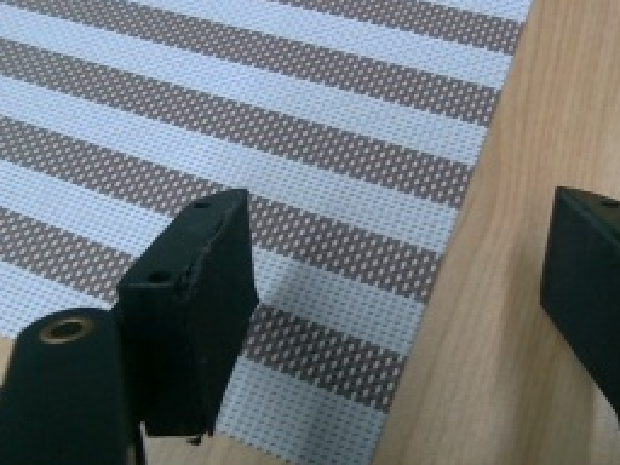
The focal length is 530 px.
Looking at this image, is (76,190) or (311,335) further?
(76,190)

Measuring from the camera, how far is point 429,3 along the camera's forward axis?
13.6 centimetres

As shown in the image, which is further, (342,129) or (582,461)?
(342,129)

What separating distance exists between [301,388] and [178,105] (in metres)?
0.07

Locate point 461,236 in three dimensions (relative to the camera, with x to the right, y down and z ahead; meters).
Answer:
(0.032, 0.001, 0.107)

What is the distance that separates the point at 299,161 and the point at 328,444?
0.06 meters

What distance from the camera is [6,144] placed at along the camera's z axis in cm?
13.2

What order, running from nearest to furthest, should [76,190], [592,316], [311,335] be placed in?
1. [592,316]
2. [311,335]
3. [76,190]

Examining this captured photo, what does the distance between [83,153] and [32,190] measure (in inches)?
0.53

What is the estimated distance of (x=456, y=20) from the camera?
0.433 feet

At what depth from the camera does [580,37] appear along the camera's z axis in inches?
4.92

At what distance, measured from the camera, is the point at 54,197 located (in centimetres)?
12.4

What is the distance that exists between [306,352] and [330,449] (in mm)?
18

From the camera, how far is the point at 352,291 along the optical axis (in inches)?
4.14

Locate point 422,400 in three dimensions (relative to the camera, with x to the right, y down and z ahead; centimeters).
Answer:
(2.1, 3.1, 9.4)

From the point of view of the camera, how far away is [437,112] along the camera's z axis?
0.12 meters

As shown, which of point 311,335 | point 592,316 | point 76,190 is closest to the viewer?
point 592,316

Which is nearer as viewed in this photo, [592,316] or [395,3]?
[592,316]

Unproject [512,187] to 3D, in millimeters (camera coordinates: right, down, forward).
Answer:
(44, -10, 110)

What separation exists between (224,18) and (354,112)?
47 mm

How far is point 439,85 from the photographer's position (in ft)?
0.41

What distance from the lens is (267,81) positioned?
131mm

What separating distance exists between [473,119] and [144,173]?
0.08 metres
